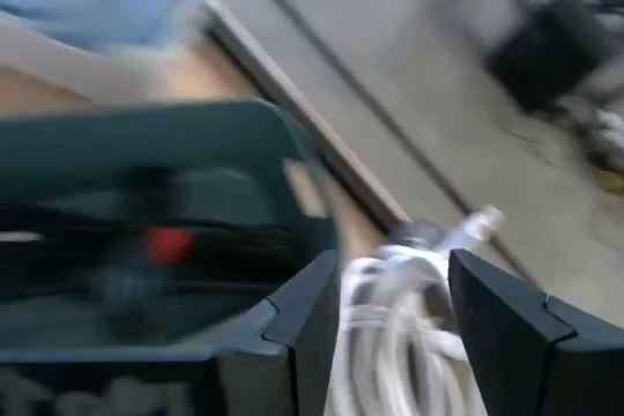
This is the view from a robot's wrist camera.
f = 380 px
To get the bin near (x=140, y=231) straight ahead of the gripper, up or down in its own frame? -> Move the gripper down.
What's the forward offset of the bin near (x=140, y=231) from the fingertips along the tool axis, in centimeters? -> It's 12.5 centimeters.
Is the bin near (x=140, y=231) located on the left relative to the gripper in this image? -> Yes.
